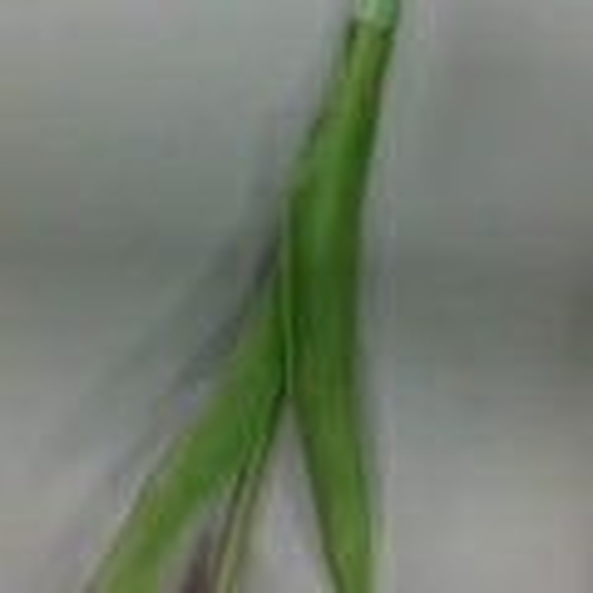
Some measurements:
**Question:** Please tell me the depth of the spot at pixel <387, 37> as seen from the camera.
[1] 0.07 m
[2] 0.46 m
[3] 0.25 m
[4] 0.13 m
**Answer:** 4

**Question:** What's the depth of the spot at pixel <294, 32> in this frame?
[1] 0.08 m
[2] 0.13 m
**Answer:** 2

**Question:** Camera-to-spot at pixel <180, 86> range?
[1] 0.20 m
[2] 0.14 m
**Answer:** 2

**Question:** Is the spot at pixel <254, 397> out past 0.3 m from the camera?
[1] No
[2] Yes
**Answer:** 1

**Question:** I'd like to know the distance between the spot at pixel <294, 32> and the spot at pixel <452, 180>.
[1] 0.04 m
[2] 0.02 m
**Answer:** 1

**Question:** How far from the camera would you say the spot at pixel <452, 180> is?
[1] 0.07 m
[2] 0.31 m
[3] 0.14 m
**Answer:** 3

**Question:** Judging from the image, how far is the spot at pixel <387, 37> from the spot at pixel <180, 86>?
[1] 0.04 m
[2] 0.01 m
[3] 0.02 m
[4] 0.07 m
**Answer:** 1

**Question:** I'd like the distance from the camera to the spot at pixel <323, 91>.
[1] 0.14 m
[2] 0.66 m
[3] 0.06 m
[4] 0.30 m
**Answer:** 1

